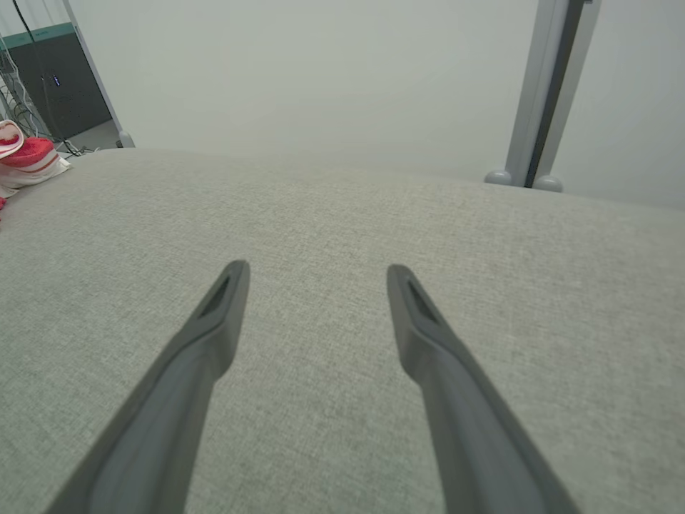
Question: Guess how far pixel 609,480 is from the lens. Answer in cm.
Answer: 12 cm

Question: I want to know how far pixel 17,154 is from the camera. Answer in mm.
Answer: 372 mm

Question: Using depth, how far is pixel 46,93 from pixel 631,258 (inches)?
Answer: 80 in

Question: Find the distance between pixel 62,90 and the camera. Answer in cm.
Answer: 145 cm

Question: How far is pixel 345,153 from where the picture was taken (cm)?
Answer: 68 cm

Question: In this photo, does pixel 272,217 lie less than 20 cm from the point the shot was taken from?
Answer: no

